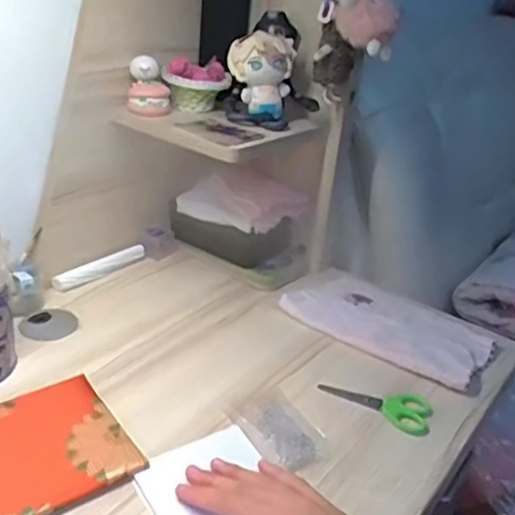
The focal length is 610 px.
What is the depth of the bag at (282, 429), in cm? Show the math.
Edges: (247, 397), (309, 465)
Actual size ≈ 8.2 cm
Apparent size = √((309 − 247)² + (465 − 397)²) = 92 px
Depth = focal length × actual size / apparent size = 610 × 8.2 / 92 = 54.4 cm
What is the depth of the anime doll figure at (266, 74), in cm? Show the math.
Edges: (259, 29), (259, 115)
Actual size ≈ 10.0 cm
Apparent size = 115 − 29 = 86 px
Depth = focal length × actual size / apparent size = 610 × 10.0 / 86 = 70.9 cm
